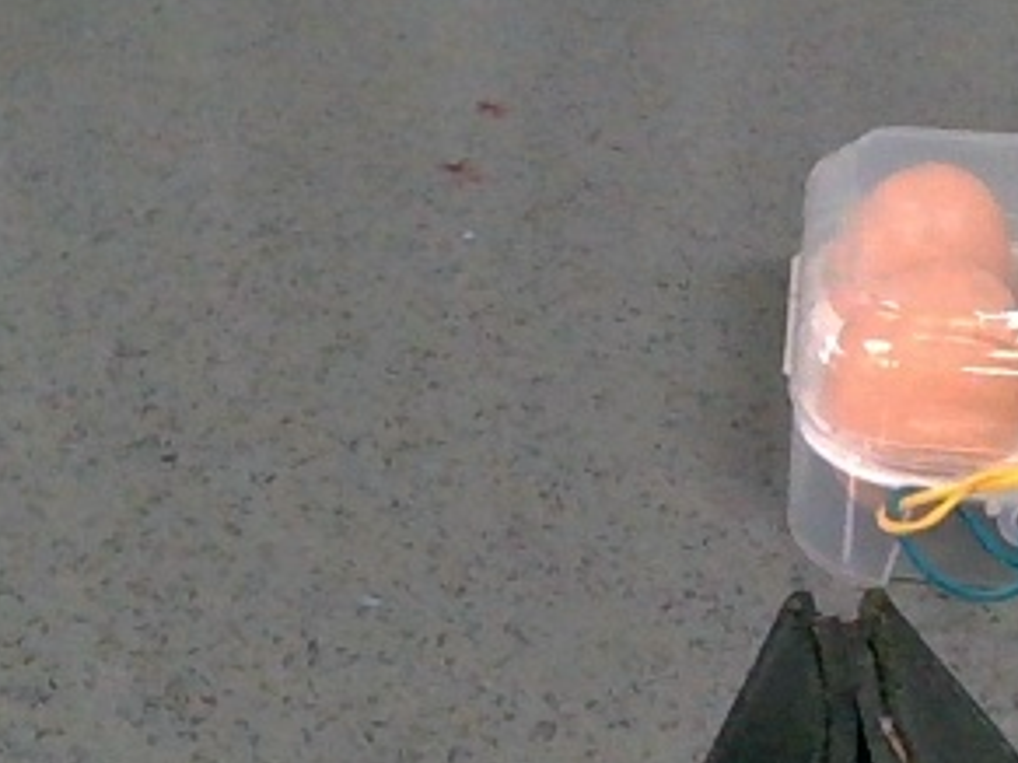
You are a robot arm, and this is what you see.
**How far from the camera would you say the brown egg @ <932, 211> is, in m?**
0.315 meters

